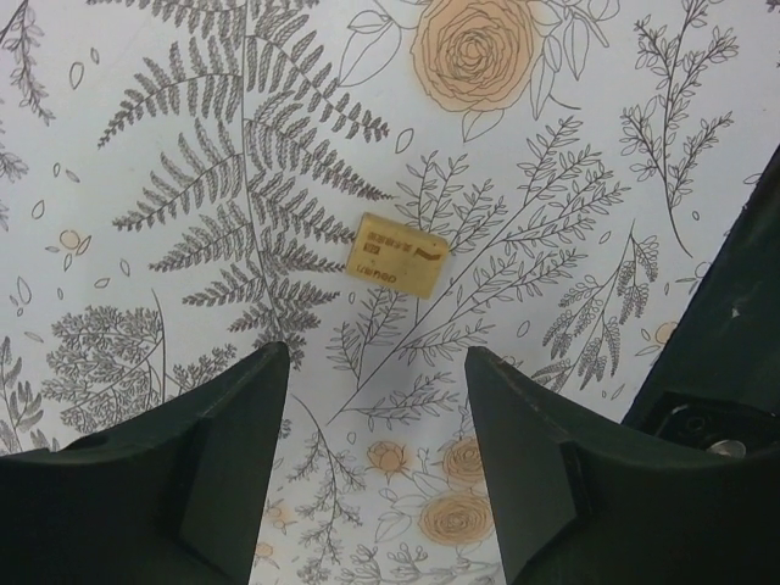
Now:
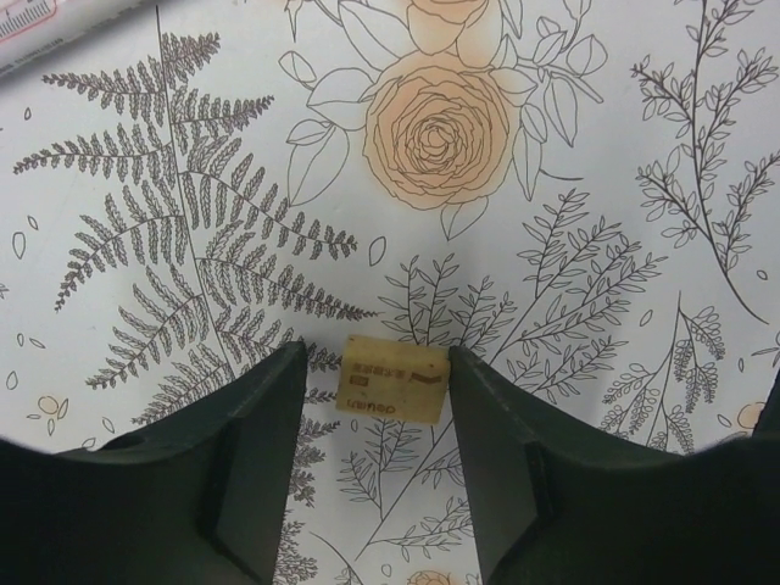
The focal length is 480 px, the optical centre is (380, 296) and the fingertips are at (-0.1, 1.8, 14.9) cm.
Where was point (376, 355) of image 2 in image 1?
[389, 229]
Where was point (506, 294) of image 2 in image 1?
[501, 197]
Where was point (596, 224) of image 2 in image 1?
[583, 150]
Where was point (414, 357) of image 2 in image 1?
[420, 237]
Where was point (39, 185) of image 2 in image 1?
[109, 21]
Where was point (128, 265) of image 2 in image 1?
[179, 114]
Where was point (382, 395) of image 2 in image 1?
[388, 265]
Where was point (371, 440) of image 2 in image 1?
[363, 313]
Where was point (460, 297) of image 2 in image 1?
[463, 194]
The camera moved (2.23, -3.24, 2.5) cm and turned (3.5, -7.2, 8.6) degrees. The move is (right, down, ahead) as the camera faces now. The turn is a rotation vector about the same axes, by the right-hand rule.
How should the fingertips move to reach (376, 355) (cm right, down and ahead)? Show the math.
Match in image 1: (389, 229)
Lens distortion: small
Without the rotation = (389, 229) rotated by (-3.5, 7.2, -8.6) degrees = (441, 253)
Parallax in y = 253 - 355 = -102 px
Pixels from centre = 253 - 296 = -43 px
Depth = (focal length * move down - pixels from centre * move ahead) / parallax = (480 * (-3.24) - (-43) * 2.5) / (-102) = (-1555.2 - (-107.5)) / (-102) = -1447.7 / (-102) = 14.2 cm
Right of the camera = (x - centre x) * depth / focal length = (376 - 380) * 14.2 / 480 = -0.1 cm
Down from the camera = (y - centre y) * depth / focal length = (355 - 296) * 14.2 / 480 = 1.7 cm
From the fingertips = (right, down, depth) - fingertips = (-0.1, 1.7, 14.2) - (-0.1, 1.8, 14.9) = (0.0, -0.1, -0.7) cm
Is that point where the fingertips would close? yes
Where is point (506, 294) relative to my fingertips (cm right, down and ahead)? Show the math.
Match in image 1: (501, 197)
Lens distortion: small
Without the rotation = (501, 197) rotated by (-3.5, 7.2, -8.6) degrees = (551, 202)
Parallax in y = 202 - 294 = -92 px
Pixels from centre = 202 - 296 = -94 px
Depth = (focal length * move down - pixels from centre * move ahead) / parallax = (480 * (-3.24) - (-94) * 2.5) / (-92) = (-1555.2 - (-235)) / (-92) = -1320.2 / (-92) = 14.3 cm
Right of the camera = (x - centre x) * depth / focal length = (506 - 380) * 14.3 / 480 = 3.8 cm
Down from the camera = (y - centre y) * depth / focal length = (294 - 296) * 14.3 / 480 = -0.1 cm
From the fingertips = (right, down, depth) - fingertips = (3.8, -0.1, 14.3) - (-0.1, 1.8, 14.9) = (3.9, -1.9, -0.6) cm
Is that point where the fingertips would close? maybe
